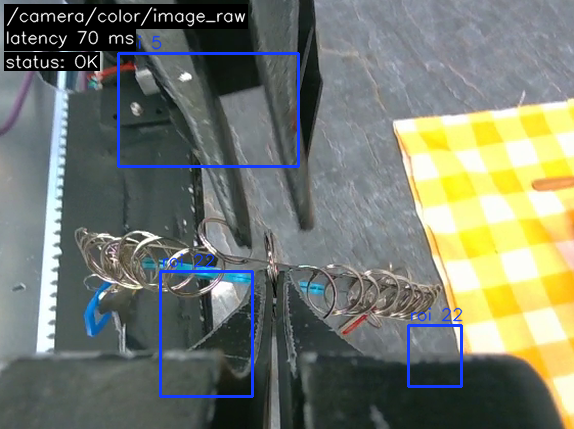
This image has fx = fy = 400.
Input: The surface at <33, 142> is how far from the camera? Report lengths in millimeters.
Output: 372 millimetres
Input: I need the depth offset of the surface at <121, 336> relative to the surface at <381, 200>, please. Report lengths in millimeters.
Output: -56 millimetres
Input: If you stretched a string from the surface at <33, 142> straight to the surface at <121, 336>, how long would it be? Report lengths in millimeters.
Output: 209 millimetres
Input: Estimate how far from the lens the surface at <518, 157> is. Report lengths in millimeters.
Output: 371 millimetres
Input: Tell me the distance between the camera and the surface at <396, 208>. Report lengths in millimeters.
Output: 352 millimetres
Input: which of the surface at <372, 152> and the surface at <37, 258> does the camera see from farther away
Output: the surface at <372, 152>
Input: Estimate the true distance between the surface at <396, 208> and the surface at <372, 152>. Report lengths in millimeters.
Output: 60 millimetres
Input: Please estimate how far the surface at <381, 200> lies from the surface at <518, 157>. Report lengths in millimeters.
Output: 138 millimetres
